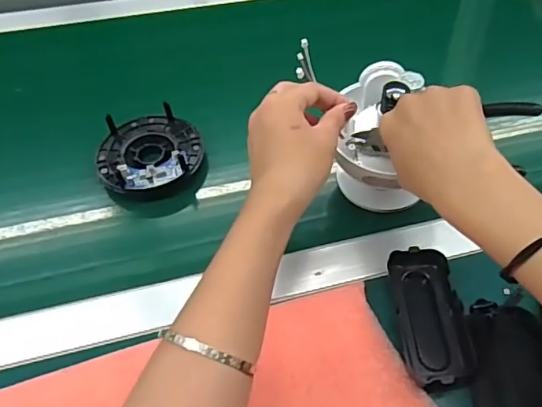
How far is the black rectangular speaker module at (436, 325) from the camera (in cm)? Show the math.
Edges: (412, 247), (446, 386)
Actual size ≈ 11.5 cm
Size in the image = sqrt((446 - 412)^2 + (386 - 247)^2) = 143 px
Focal length ≈ 510 px
Distance = focal length * actual size / size in the image = 510 * 11.5 / 143 = 41.0 cm
